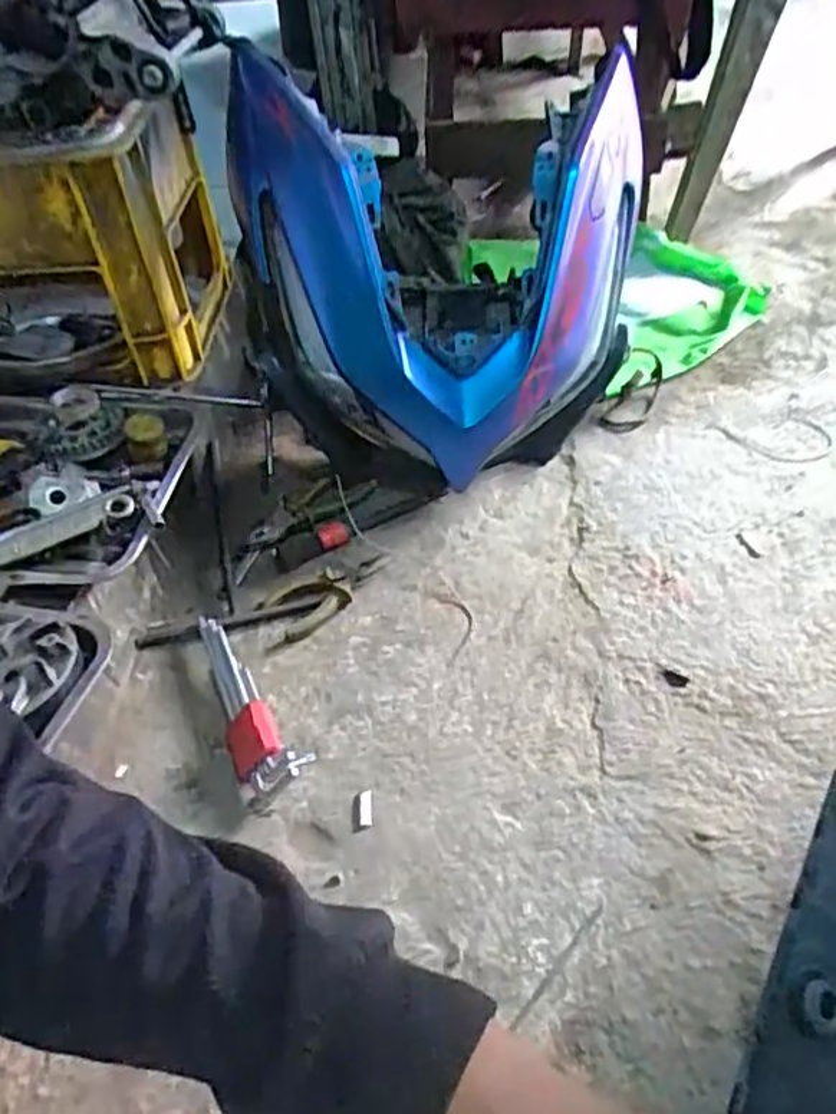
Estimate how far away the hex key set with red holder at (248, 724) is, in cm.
77.8
